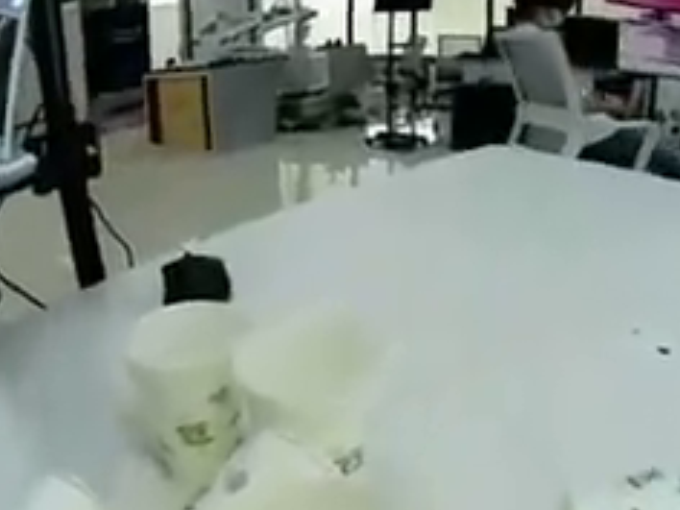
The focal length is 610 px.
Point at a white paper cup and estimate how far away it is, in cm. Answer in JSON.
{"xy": [309, 373], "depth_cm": 27.9}
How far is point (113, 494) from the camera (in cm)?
31.1
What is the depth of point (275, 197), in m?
3.368
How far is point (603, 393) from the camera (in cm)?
40.5
